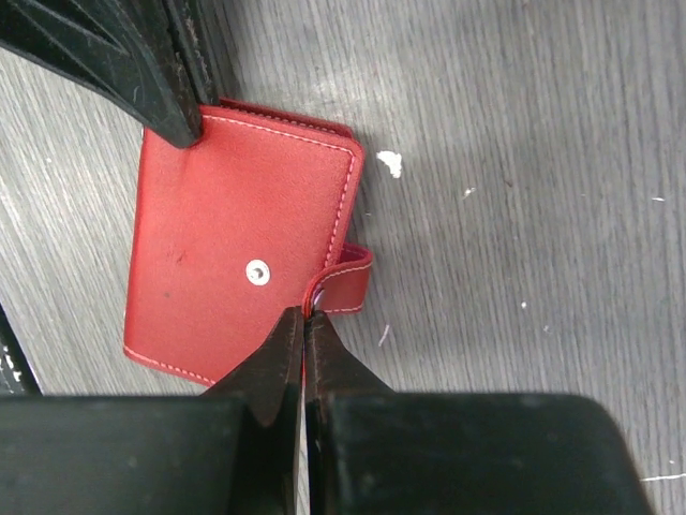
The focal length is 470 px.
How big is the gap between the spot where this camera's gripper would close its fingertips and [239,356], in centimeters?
3.5

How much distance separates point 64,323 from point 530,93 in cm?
20.9

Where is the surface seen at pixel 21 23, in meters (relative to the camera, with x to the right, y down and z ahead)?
(-0.088, -0.064, 0.120)

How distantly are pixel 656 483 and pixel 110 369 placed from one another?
22.8 centimetres

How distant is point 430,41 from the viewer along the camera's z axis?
0.144 m

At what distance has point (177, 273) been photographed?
0.162 meters

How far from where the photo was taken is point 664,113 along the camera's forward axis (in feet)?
0.461

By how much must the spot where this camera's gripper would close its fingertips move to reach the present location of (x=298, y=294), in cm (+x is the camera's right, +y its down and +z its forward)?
(-0.2, -0.8, 0.6)

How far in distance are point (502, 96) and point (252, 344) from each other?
116 mm

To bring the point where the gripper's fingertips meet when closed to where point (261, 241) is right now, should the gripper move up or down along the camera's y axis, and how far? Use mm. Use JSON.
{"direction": "up", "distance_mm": 25}

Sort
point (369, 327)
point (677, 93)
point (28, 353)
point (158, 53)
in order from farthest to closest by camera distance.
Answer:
point (28, 353)
point (369, 327)
point (677, 93)
point (158, 53)

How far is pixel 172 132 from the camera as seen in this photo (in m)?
0.142

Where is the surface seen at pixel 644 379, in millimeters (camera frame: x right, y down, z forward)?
(104, 42, 166)

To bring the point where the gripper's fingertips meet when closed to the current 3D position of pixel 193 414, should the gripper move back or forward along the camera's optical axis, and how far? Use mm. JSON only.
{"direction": "back", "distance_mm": 116}

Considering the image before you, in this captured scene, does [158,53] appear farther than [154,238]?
No

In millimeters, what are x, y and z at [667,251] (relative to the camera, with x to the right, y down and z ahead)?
(102, -2, 152)

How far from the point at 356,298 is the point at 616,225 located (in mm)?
86

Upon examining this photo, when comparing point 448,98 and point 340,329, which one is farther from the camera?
point 340,329

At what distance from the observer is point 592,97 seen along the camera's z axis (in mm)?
142

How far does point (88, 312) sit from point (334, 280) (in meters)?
0.124

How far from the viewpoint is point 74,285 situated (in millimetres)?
196

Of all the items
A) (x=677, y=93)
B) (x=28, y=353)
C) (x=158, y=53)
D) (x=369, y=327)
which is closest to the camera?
(x=158, y=53)

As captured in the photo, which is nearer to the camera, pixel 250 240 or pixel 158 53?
pixel 158 53

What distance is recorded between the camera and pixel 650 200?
0.486 feet

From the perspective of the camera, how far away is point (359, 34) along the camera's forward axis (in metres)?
0.147

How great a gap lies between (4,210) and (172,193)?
9.5 centimetres

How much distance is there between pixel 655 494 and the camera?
17.9 cm
